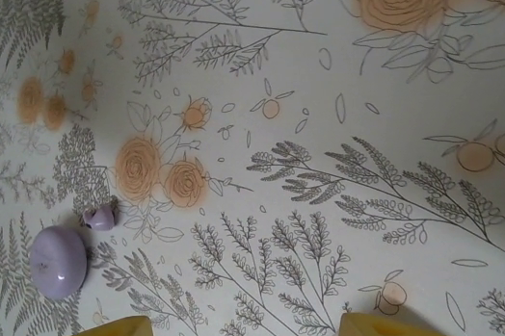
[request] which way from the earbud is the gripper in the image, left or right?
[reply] right
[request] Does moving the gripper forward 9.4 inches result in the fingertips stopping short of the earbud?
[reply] no
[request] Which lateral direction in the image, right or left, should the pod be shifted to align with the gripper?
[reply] right
